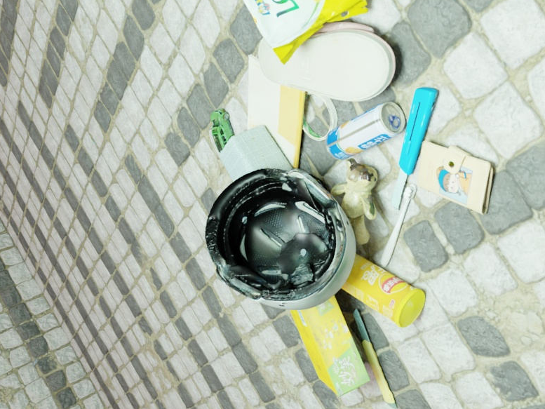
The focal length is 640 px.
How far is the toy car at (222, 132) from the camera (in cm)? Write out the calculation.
Opposite edges: (212, 112), (223, 149)
Actual size ≈ 7.9 cm
Size in pixels = √((223 - 212)² + (149 - 112)²) = 39 px
Distance = focal length · actual size / size in pixels = 640 · 7.9 / 39 = 129.6 cm
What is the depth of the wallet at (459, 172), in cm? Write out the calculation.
Opposite edges: (417, 160), (491, 190)
Actual size ≈ 11.5 cm
Size in pixels = √((491 - 417)² + (190 - 160)²) = 80 px
Distance = focal length · actual size / size in pixels = 640 · 11.5 / 80 = 92.0 cm
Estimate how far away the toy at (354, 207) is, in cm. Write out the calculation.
Opposite edges: (361, 163), (358, 244)
Actual size ≈ 13.5 cm
Size in pixels = √((361 - 358)² + (244 - 163)²) = 81 px
Distance = focal length · actual size / size in pixels = 640 · 13.5 / 81 = 106.7 cm
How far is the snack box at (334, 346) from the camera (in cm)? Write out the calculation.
Opposite edges: (313, 307), (351, 391)
Actual size ≈ 17.6 cm
Size in pixels = √((351 - 313)² + (391 - 307)²) = 92 px
Distance = focal length · actual size / size in pixels = 640 · 17.6 / 92 = 122.4 cm
